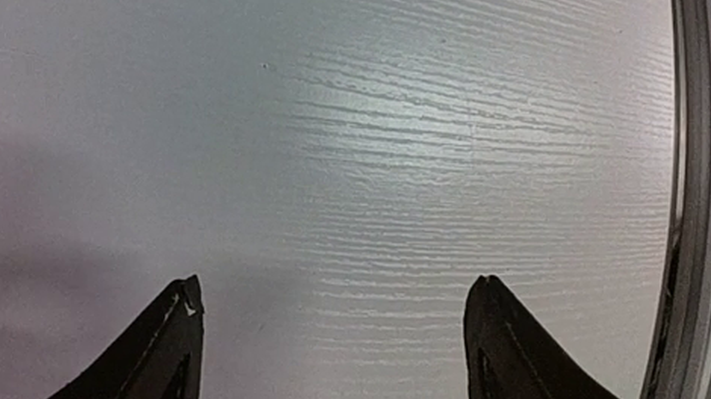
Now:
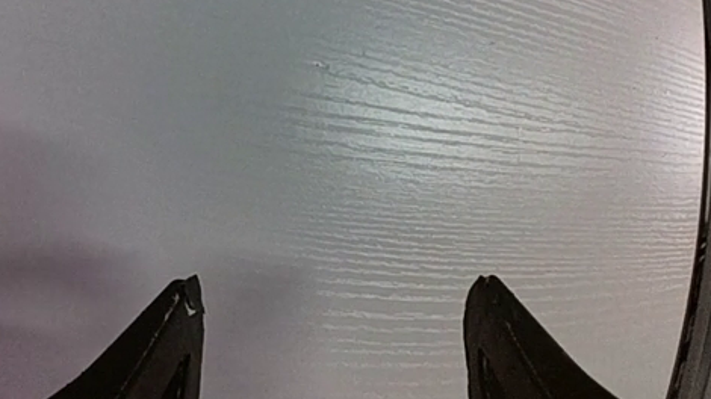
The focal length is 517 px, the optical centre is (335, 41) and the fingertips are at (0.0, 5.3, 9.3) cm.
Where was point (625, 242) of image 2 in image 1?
[590, 238]
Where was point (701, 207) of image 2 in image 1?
[671, 203]
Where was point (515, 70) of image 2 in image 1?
[467, 67]
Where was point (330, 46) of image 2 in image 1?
[278, 47]
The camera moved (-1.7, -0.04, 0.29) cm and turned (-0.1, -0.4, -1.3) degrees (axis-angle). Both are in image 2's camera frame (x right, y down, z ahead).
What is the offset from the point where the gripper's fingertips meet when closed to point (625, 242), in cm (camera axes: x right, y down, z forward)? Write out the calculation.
In image 1: (590, 238)
Lens distortion: too large to triangulate
Depth by eye ≈ 18.3 cm
Right of the camera ≈ 12.3 cm
Down from the camera ≈ 8.5 cm
From the fingertips = (right, down, depth) - fingertips = (12.3, 8.5, 18.3) - (0.0, 5.3, 9.3) = (12.3, 3.2, 9.0) cm
Would closing now pinch that exact spot? no
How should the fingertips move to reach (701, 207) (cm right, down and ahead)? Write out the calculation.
In image 1: (671, 203)
Lens distortion: too large to triangulate
Depth by eye ≈ 19.6 cm
Right of the camera ≈ 17.6 cm
Down from the camera ≈ 8.0 cm
From the fingertips = (right, down, depth) - fingertips = (17.6, 8.0, 19.6) - (0.0, 5.3, 9.3) = (17.6, 2.7, 10.3) cm
Would closing now pinch that exact spot? no
